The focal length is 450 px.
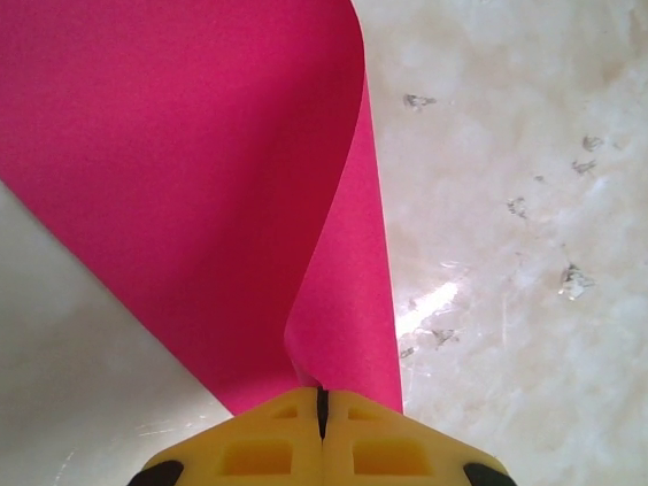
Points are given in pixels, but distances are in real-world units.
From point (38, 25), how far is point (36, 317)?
0.243 ft

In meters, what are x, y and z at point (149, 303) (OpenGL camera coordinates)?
(-0.048, -0.017, -0.123)

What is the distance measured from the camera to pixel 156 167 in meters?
0.12

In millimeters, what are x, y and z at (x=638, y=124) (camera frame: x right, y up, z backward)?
(133, 50, -192)

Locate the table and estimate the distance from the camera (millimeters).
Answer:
(534, 257), 173 millimeters

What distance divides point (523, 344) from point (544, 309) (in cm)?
1.6

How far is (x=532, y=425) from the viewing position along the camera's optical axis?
0.566 feet

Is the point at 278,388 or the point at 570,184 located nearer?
the point at 278,388

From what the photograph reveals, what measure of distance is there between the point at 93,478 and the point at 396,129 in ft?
0.45

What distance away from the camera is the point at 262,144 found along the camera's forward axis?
0.13m

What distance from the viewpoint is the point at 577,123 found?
0.18 m

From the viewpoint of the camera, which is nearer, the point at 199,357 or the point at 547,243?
the point at 199,357

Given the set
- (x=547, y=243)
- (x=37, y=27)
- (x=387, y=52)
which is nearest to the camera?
(x=37, y=27)

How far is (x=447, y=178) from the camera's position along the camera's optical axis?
15.9cm

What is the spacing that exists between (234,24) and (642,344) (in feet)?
0.67

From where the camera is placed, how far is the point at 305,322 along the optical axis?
0.13 meters

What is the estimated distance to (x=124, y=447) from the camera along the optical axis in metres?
0.12

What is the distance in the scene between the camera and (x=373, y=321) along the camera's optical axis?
141 millimetres
